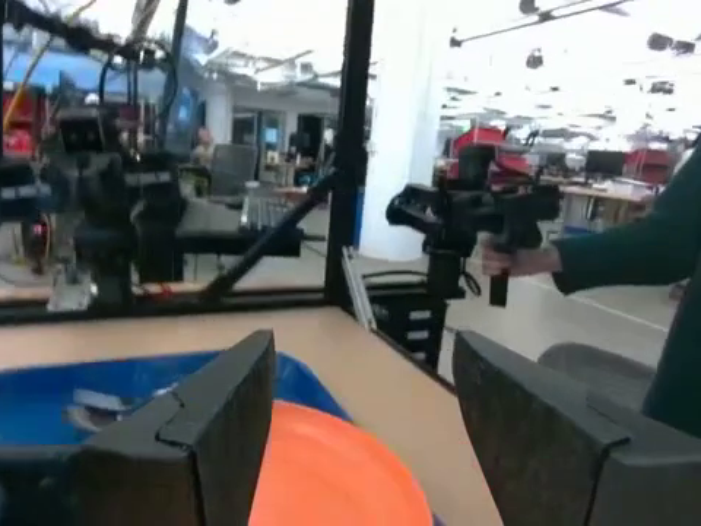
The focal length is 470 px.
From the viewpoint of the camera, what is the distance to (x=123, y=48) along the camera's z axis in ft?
3.89

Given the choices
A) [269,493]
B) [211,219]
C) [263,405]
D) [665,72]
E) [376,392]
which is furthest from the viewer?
[665,72]

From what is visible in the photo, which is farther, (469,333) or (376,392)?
(376,392)

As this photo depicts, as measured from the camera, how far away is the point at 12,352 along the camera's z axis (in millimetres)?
579

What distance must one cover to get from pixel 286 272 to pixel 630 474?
0.96 meters

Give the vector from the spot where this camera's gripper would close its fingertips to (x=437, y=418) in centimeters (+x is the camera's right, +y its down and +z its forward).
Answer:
(9.5, 15.8, 43.6)

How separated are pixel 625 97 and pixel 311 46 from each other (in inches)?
132.39

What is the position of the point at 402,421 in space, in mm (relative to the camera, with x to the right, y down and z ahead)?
(57, 177, 529)

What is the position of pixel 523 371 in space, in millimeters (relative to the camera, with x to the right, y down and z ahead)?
(30, 19, 84)

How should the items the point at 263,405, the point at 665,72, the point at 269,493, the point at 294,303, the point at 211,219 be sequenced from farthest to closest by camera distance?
the point at 665,72 > the point at 211,219 > the point at 294,303 > the point at 269,493 > the point at 263,405

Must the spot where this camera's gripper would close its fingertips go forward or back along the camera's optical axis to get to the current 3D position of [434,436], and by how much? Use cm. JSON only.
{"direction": "forward", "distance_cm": 40.3}

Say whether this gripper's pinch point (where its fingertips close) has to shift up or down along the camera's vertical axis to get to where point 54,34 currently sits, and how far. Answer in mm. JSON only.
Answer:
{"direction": "up", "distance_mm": 564}

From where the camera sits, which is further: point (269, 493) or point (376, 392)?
point (376, 392)

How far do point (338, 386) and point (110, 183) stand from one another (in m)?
0.36

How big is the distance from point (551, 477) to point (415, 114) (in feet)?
14.84

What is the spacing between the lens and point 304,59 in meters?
5.16

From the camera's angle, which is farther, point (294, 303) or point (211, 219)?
point (211, 219)

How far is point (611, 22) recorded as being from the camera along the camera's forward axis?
4988 millimetres

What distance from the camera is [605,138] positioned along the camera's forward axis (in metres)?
5.22

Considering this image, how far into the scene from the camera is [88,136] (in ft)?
1.81

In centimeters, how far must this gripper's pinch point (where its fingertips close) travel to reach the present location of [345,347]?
61.9

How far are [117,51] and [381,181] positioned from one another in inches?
136.02

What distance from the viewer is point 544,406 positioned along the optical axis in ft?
0.23

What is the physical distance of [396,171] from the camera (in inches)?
175.76

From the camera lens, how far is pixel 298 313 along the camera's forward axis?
0.83m

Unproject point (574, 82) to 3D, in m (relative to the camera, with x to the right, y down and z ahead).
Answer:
(2.406, -1.943, 5.240)

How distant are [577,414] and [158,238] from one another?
1174mm
